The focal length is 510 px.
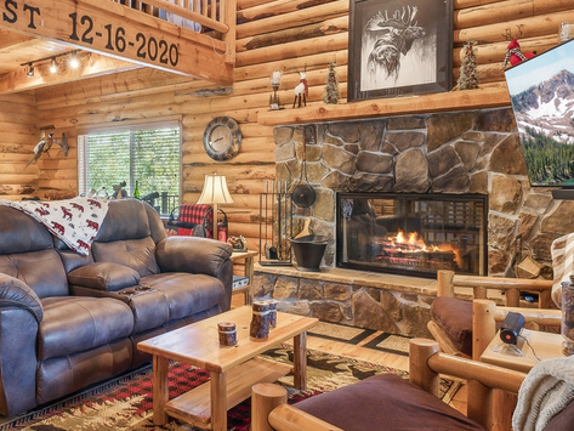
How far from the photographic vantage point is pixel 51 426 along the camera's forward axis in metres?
2.33

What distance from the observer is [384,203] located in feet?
15.9

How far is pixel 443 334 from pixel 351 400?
1598 mm

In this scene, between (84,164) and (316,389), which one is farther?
(84,164)

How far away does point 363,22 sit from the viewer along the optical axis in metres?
4.86

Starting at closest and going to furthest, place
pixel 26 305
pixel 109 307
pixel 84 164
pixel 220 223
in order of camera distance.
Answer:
pixel 26 305 → pixel 109 307 → pixel 220 223 → pixel 84 164

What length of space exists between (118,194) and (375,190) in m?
2.86

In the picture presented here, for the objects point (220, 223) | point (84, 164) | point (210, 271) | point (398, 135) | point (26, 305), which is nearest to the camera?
point (26, 305)

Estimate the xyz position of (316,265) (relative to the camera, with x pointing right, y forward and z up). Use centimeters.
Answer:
(19, 479, -43)

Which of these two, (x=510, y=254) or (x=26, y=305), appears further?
(x=510, y=254)

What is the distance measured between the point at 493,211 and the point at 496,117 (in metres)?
0.71

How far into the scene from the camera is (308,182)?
5080mm

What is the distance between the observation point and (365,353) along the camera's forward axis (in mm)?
3832

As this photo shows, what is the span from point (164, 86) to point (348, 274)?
3.14 meters

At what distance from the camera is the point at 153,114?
6.20 m

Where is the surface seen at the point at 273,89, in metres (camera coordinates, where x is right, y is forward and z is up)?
(-0.18, 5.09, 1.23)

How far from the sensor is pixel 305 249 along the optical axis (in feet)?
15.6

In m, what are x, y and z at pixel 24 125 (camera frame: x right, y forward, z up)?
(-4.03, 7.16, 1.39)

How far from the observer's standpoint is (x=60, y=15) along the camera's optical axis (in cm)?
329

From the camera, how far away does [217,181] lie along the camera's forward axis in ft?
16.0

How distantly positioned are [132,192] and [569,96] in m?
4.93

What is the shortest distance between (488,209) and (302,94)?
1775 millimetres

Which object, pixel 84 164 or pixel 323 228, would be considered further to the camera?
pixel 84 164
